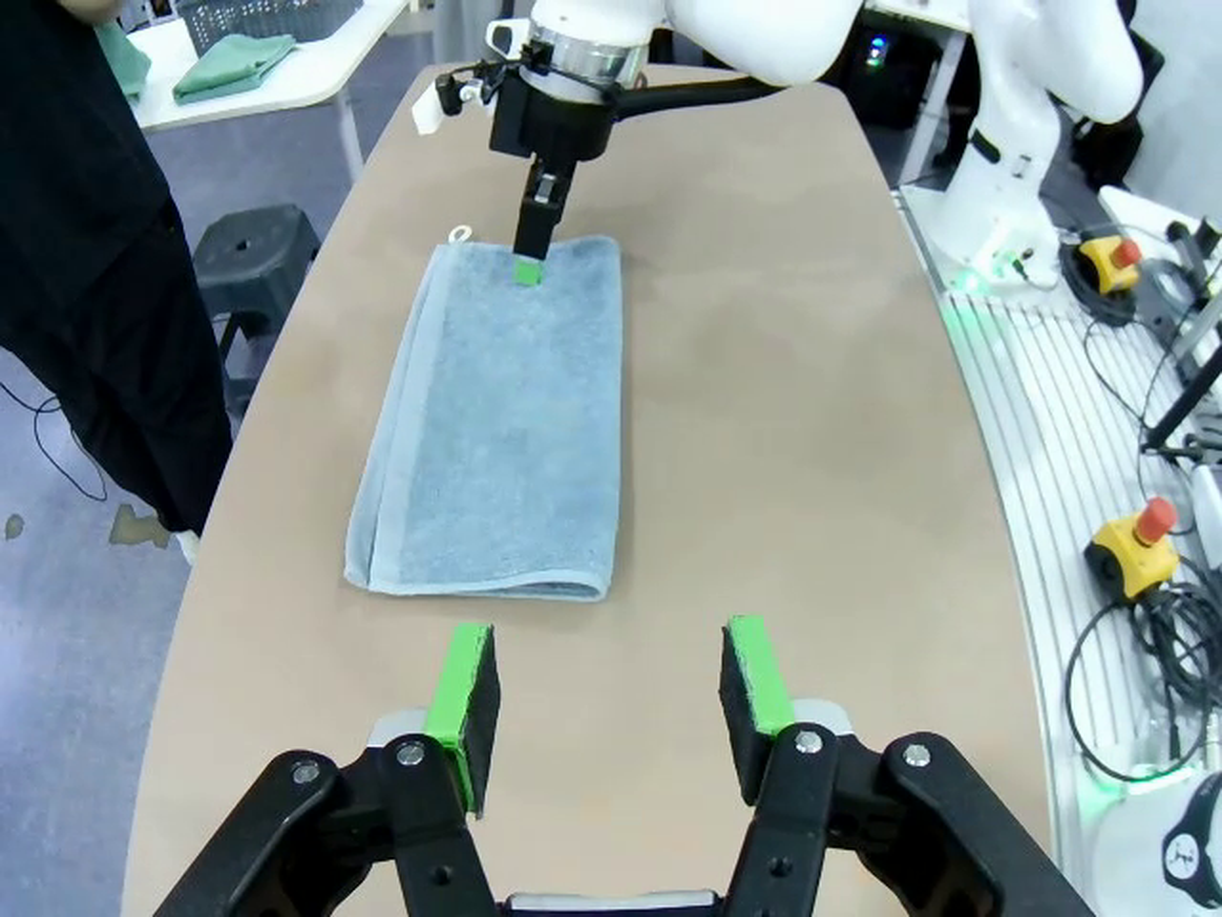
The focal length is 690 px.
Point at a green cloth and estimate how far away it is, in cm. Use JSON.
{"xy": [235, 65], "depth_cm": 83.3}
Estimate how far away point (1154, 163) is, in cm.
203.5
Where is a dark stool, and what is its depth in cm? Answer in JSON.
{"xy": [256, 253], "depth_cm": 132.9}
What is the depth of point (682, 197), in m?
0.669
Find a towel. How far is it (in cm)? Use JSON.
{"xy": [489, 486], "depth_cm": 47.6}
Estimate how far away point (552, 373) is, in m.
0.532
